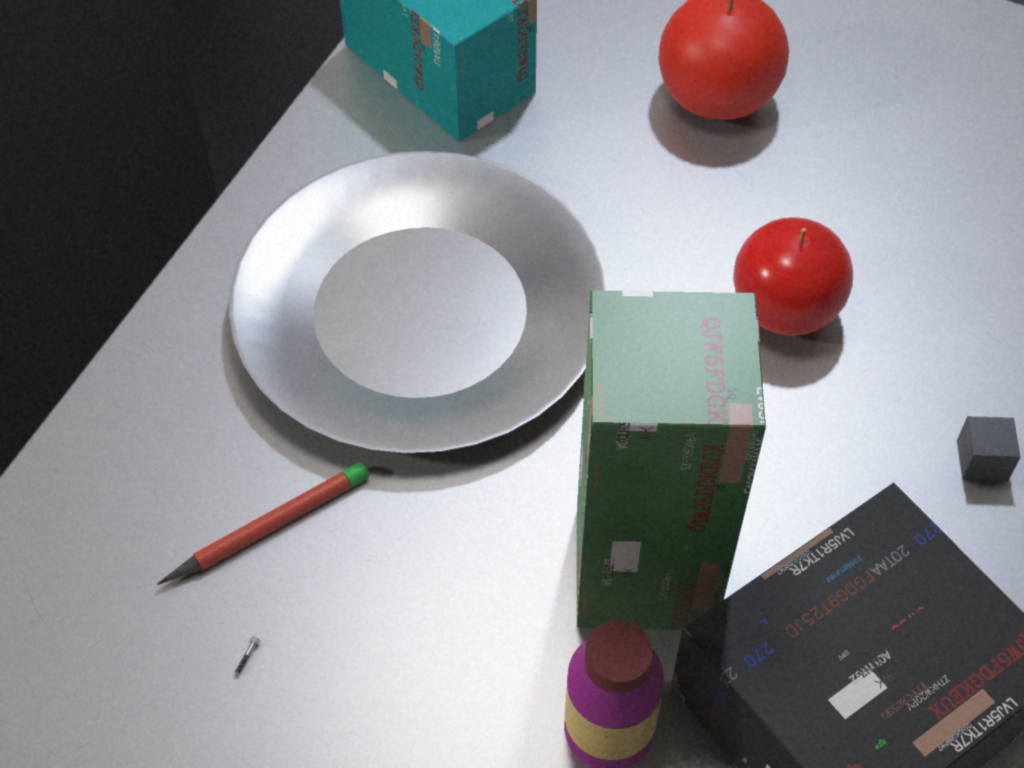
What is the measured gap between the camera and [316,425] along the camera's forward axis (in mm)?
849

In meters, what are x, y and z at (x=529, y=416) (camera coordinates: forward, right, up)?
(0.852, 0.010, -0.018)

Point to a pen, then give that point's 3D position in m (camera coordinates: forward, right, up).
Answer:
(270, 521), at (0.829, -0.128, -0.073)

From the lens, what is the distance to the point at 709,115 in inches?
38.54

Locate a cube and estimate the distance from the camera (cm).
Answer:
(988, 448), 83.5 cm

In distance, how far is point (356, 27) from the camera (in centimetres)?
101.3

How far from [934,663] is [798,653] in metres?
0.062

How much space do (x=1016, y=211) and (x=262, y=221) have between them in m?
0.459

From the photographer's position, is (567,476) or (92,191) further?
(92,191)

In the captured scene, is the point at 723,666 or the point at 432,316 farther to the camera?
the point at 432,316

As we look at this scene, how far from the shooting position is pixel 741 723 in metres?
0.727

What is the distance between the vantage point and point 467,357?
0.895 metres

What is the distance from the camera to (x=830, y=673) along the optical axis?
715mm

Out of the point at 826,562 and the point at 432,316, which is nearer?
the point at 826,562

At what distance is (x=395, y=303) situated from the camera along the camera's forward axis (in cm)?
91.7

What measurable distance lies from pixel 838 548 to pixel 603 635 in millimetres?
130

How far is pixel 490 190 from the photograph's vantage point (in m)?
0.951

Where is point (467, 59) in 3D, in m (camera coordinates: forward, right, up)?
(0.941, -0.027, 0.195)

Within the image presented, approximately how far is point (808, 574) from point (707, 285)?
0.239m
